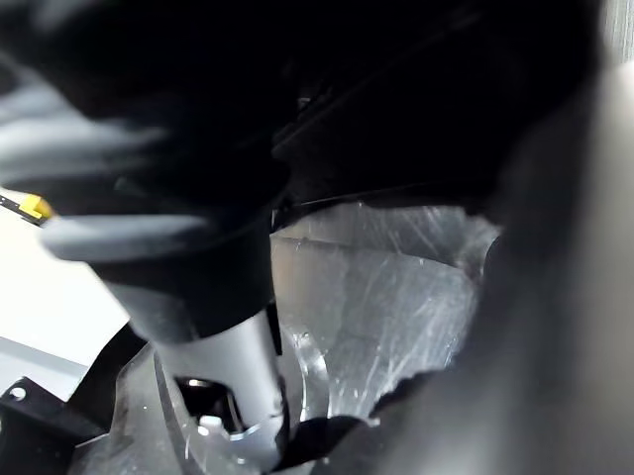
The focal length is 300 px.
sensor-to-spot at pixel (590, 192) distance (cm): 6.5
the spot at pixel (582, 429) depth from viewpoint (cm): 6.2
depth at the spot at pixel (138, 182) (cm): 4.0
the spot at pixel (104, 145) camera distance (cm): 3.7
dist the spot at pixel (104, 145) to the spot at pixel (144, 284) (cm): 2.0
